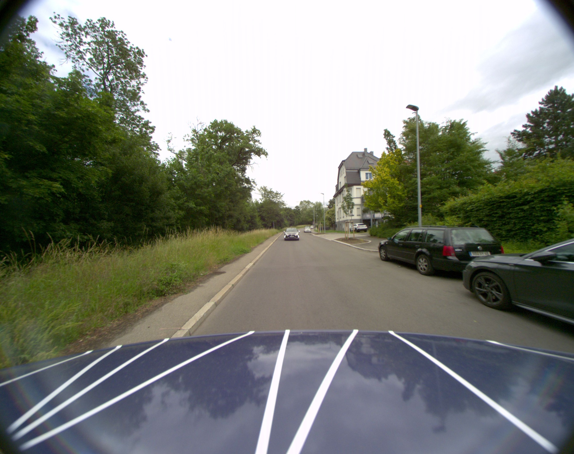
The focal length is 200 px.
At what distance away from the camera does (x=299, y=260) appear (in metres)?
9.57

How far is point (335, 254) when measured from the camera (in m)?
11.3

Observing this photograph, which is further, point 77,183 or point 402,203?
point 402,203

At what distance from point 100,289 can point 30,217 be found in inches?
288

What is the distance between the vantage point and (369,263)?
848 cm

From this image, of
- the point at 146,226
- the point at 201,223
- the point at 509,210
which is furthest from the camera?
the point at 201,223

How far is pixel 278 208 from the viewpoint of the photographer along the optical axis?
5816 cm

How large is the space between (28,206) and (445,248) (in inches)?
565

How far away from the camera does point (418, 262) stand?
6.22m

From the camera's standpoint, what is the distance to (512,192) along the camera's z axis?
7.44 meters

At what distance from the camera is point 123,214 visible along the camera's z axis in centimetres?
1277

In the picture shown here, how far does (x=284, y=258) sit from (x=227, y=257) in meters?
2.85

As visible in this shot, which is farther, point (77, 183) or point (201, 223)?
point (201, 223)

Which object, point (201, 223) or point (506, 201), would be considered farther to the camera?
point (201, 223)

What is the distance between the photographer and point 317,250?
526 inches

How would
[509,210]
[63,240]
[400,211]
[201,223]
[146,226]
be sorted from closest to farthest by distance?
[509,210] → [63,240] → [146,226] → [400,211] → [201,223]

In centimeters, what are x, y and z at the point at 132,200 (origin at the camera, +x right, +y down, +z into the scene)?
(-926, -173, 1196)

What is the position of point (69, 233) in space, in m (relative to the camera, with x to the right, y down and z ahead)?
(-9.61, 0.18, 8.85)

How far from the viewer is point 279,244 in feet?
60.5

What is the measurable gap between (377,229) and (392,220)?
182 cm

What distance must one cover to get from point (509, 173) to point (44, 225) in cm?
2885

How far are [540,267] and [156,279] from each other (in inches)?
273

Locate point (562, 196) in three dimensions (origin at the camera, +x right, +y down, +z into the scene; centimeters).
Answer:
(829, -99, 608)
